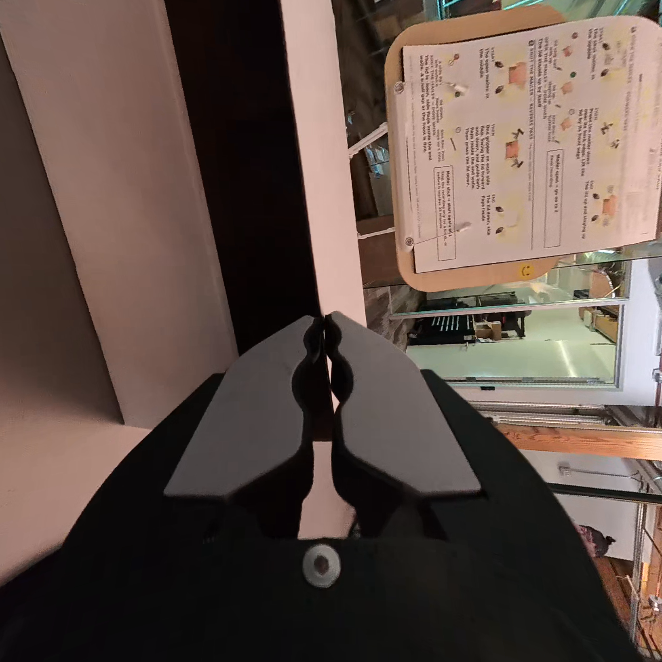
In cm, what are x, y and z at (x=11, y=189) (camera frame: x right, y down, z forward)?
(-16.5, -7.2, 16.6)

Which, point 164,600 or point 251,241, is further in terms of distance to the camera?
point 251,241

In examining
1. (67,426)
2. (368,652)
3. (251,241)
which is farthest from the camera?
(67,426)

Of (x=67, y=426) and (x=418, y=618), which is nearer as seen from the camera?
(x=418, y=618)

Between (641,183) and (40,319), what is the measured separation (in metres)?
0.722

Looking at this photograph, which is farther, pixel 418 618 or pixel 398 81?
pixel 398 81

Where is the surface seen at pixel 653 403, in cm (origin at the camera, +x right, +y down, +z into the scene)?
(336.2, 76.4, 345.3)

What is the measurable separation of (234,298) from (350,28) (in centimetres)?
424.3

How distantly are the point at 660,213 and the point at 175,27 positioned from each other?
73.6cm

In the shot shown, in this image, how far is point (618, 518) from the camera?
4.381 meters

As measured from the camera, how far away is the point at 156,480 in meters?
0.066

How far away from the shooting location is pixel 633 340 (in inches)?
133.13

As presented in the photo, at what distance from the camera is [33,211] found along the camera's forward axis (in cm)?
17.4

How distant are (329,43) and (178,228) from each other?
0.232 meters

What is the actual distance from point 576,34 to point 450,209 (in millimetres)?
247

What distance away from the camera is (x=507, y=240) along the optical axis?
0.476 metres

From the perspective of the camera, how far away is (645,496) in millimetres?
1536

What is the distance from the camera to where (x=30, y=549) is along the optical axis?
164mm

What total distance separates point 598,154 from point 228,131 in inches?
21.12

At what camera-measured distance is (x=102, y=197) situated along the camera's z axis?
168 millimetres

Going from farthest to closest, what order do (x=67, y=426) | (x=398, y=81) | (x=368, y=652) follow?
(x=398, y=81), (x=67, y=426), (x=368, y=652)

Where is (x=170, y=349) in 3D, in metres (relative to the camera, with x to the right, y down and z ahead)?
(-0.090, 0.010, 0.178)

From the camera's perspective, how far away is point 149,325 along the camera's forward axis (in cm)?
17.9
